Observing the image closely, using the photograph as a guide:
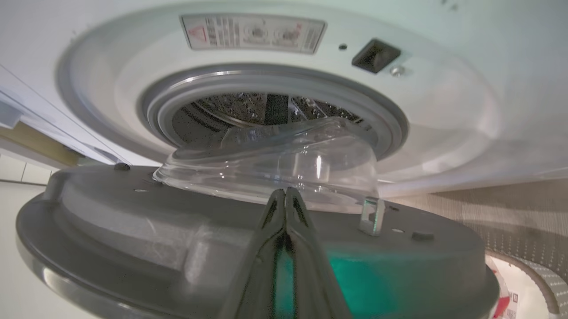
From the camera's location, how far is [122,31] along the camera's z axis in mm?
121

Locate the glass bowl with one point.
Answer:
(275,164)

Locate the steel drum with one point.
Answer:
[249,106]

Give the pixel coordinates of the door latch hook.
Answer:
(372, 215)

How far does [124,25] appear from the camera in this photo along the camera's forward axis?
0.116 meters
